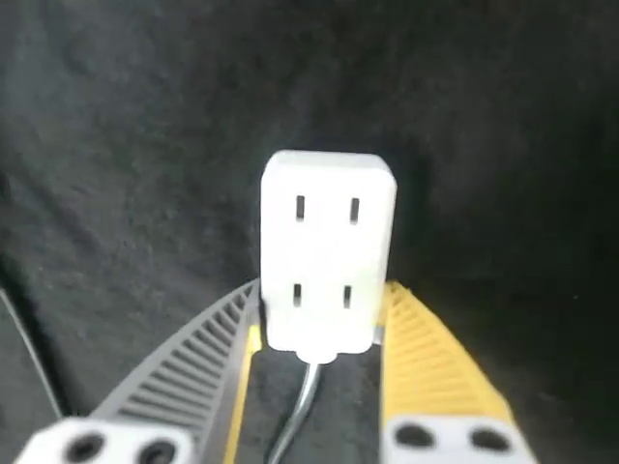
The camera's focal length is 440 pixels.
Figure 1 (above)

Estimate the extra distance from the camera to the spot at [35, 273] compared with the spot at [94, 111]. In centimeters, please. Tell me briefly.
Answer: Something like 2.5 centimetres.
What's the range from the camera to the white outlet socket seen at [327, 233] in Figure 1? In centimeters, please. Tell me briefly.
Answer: Somewhere near 12.0 centimetres.
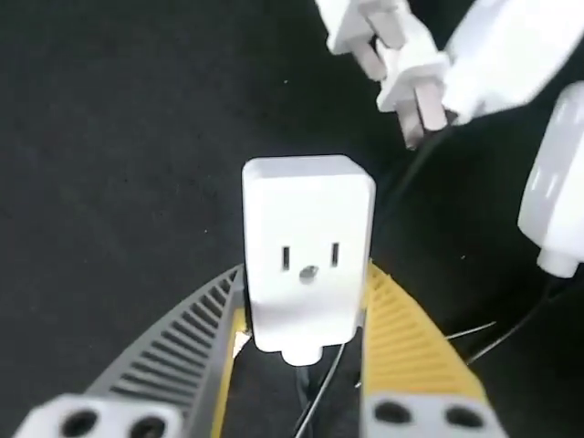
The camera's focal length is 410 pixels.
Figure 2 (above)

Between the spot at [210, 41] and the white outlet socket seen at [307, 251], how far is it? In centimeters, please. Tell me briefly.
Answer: Best guess: 12.0 centimetres.
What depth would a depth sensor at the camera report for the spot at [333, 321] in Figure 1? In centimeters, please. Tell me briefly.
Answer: Roughly 13.1 centimetres.
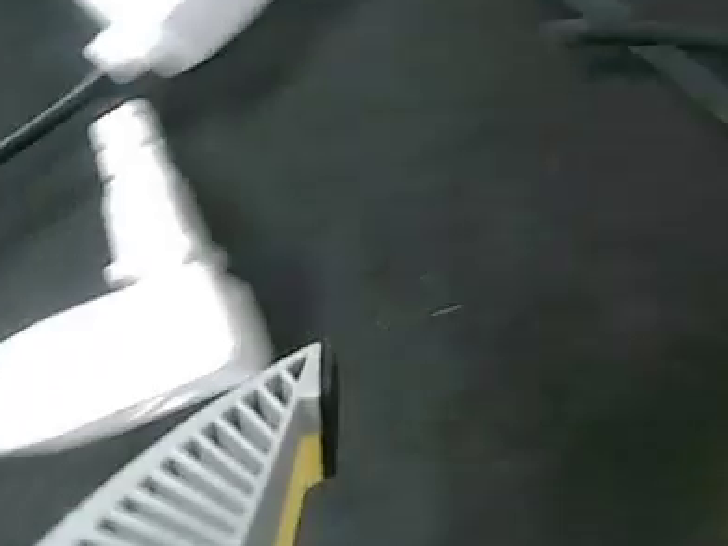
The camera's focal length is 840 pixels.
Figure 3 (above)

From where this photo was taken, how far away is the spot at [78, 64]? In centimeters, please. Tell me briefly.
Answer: About 20.4 centimetres from the camera.
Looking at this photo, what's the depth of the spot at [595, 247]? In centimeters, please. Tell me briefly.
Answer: Around 18.1 centimetres.
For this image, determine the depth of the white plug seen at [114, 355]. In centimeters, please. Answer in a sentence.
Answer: It's 16.3 centimetres away.
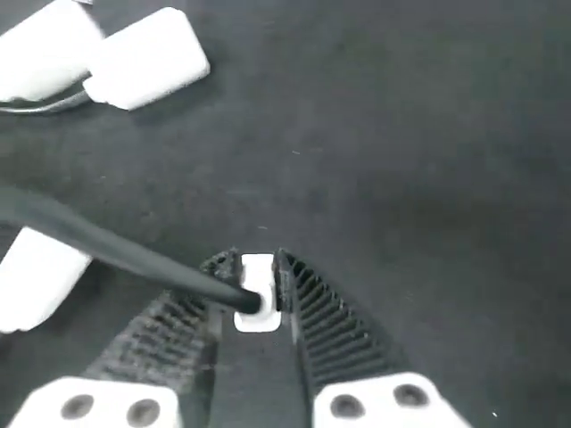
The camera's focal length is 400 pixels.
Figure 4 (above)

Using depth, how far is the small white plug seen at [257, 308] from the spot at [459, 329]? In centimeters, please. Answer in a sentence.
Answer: I'd say 14.0 centimetres.
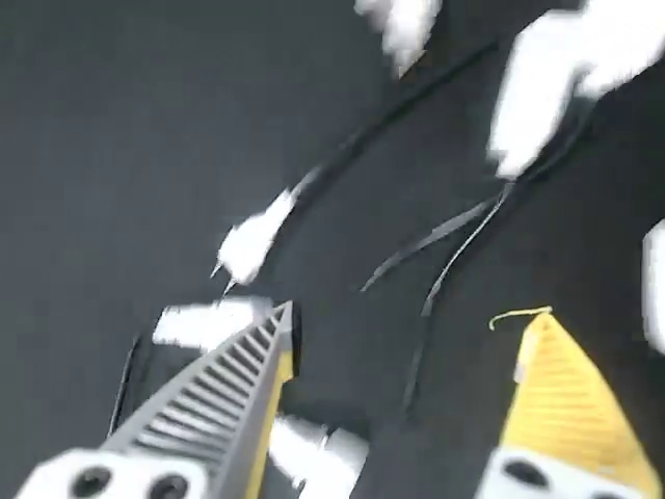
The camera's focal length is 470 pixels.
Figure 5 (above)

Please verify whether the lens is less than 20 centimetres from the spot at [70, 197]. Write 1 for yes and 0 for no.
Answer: 0
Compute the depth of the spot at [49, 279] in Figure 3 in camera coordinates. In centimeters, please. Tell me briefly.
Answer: About 19.8 centimetres from the camera.
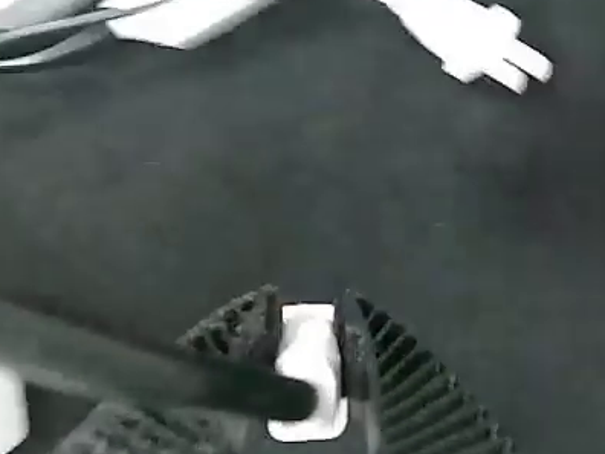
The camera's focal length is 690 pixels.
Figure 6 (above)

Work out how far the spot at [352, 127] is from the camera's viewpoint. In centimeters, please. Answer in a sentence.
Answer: The camera is 19.5 centimetres from the spot at [352, 127].
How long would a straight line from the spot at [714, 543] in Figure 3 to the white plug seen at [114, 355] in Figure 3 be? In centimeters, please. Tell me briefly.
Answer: About 12.4 centimetres, straight-line.
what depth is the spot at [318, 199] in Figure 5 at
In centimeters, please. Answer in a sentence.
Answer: That's 28.6 centimetres.
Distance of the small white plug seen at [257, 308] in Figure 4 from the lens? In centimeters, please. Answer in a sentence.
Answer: I'd estimate 12.0 centimetres.
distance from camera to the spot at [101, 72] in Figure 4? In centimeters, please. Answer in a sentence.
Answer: I'd estimate 19.8 centimetres.
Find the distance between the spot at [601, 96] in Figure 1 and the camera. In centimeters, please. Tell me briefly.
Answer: Roughly 12.3 centimetres.
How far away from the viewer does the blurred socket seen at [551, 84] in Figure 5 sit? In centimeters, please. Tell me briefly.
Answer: 23.0 centimetres.
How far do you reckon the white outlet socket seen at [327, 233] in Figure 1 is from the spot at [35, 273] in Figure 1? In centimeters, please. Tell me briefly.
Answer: Straight line: 14.0 centimetres.
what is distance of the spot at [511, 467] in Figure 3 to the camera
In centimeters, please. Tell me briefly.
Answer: 17.6 centimetres, roughly.
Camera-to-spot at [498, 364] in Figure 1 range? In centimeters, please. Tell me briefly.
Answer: About 15.3 centimetres from the camera.
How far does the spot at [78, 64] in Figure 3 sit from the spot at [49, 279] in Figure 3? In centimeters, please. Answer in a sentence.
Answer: They're about 5.2 centimetres apart.
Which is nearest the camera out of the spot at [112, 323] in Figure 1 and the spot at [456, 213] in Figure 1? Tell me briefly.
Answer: the spot at [456, 213] in Figure 1
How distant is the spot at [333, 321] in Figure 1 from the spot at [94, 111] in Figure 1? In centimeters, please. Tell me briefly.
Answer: Roughly 11.6 centimetres in a straight line.
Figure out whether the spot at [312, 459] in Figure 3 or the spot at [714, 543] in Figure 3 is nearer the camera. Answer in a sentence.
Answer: The spot at [312, 459] in Figure 3 is closer.
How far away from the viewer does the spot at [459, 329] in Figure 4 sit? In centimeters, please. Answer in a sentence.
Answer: It's about 21.4 centimetres away.
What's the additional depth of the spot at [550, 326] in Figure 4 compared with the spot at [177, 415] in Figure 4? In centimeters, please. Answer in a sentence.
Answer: The spot at [550, 326] in Figure 4 is 14.2 centimetres farther back.
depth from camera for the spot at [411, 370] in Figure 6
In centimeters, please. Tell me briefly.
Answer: Close to 11.0 centimetres.
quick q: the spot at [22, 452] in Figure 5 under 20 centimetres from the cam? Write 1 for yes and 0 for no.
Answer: 0
